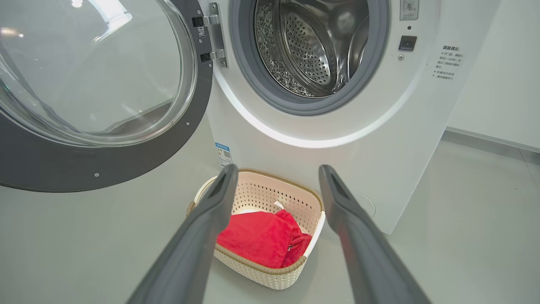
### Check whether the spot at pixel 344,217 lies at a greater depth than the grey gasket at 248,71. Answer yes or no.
No

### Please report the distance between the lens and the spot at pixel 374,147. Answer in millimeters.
398 millimeters

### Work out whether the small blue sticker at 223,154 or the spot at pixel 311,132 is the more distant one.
The small blue sticker at 223,154

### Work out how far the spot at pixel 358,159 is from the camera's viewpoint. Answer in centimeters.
43.0 centimeters

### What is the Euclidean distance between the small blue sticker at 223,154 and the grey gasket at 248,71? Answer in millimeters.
295 millimeters

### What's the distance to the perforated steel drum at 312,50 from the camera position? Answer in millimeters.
698 millimeters

